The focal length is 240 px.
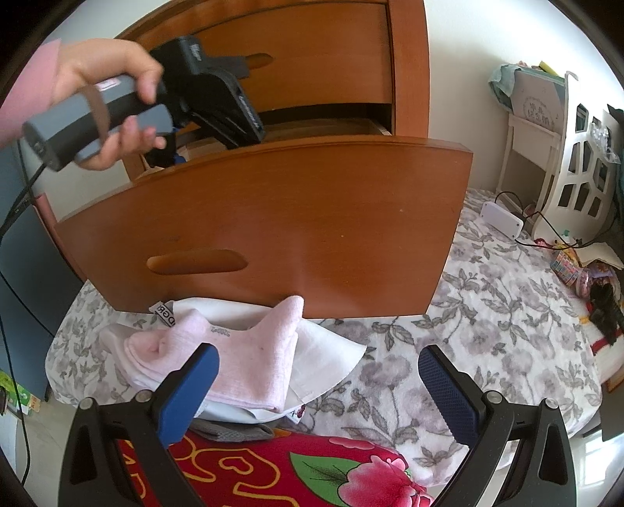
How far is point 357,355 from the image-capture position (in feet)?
0.671

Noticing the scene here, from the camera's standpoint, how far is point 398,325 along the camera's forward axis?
0.321 m

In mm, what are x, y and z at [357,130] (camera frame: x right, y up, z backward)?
(71, 243, -347)

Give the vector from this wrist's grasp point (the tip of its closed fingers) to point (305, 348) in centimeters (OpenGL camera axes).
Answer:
(-0.9, -2.4, -5.9)

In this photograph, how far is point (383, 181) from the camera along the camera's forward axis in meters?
0.115

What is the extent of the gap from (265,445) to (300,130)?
16.59 inches

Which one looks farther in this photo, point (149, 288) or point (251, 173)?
point (149, 288)

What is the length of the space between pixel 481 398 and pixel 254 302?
0.171 meters

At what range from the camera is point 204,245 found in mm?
152

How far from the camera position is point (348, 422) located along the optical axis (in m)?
0.237

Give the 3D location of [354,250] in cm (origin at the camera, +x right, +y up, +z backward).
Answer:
(2.4, 1.5, -14.9)

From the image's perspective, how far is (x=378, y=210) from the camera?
12.7cm

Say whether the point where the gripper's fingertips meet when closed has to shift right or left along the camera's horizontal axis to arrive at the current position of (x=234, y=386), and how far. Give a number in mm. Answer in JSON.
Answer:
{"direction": "left", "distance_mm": 55}

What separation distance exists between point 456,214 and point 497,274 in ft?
1.162

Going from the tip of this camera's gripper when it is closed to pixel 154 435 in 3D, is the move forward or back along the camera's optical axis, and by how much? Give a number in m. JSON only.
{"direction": "back", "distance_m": 0.085}

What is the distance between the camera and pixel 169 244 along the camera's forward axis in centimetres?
15.2

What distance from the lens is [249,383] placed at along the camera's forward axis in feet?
0.467

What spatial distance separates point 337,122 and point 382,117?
96 mm

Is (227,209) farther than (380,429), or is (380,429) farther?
(380,429)

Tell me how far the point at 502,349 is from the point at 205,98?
1.480ft

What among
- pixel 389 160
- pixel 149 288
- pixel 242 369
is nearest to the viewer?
pixel 389 160

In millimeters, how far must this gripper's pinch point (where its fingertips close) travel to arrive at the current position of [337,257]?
55

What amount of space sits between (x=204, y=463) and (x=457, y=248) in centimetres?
50.2

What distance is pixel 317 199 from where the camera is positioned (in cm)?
12.5

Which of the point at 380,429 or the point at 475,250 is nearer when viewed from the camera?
the point at 380,429

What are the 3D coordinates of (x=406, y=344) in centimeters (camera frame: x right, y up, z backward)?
(12.2, -9.5, -29.9)

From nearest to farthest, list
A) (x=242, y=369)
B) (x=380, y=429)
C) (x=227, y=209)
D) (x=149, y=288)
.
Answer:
(x=227, y=209) < (x=242, y=369) < (x=149, y=288) < (x=380, y=429)
